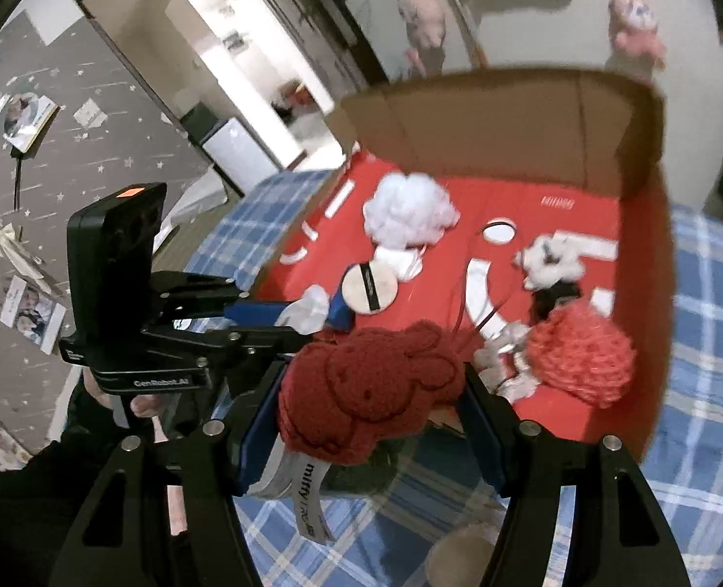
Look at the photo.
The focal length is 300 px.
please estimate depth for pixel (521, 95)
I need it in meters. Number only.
0.204
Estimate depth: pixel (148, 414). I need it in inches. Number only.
7.3
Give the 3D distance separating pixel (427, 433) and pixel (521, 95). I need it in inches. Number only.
11.9
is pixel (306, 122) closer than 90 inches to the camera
no
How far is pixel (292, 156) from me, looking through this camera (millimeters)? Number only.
2631
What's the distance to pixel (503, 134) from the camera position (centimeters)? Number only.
25.3
